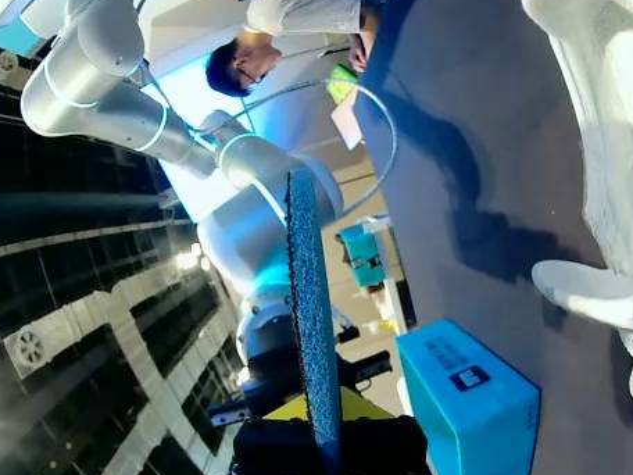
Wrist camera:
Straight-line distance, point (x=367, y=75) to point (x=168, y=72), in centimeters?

about 135.3 cm

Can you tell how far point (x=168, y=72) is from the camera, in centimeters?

about 137.3 cm

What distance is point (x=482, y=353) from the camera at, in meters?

about 0.432 m

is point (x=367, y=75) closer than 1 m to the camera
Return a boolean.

true

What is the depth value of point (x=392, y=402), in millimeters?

about 2166 mm

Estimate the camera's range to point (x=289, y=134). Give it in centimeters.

about 204.7 cm

